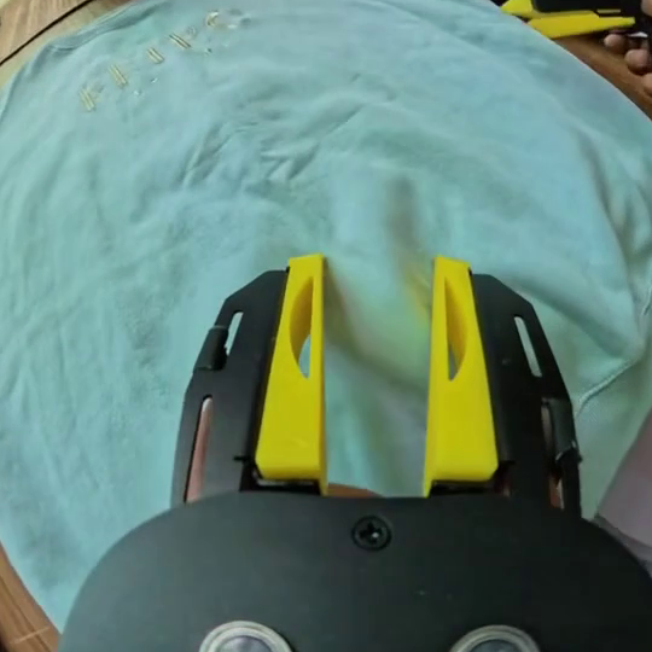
Where along the depth axis is the point at <390, 225>, counting from the camera, in centimetres? Tell me briefly.
I'd say 19.6 cm.
Which one is more distant from the lens: the point at <588, 54> or the point at <508, 158>? Tell me briefly.
The point at <588, 54>, it's more distant.
What is the true 3D distance from the point at <508, 158> to the point at <166, 168>, in centimetres? Tell me briefly.
Close to 26.1 cm.
Range to the point at <132, 134>, in centimetres? Tell me briefly.
I'd estimate 24.2 cm.
Which has more distance from the camera: the point at <166, 168> or the point at <374, 461>? Tell me briefly.
Looks like the point at <166, 168>.
what is distance of the point at <162, 226> to the camera
I need it in centimetres. Tell me briefly.
Maybe 21.6 cm.
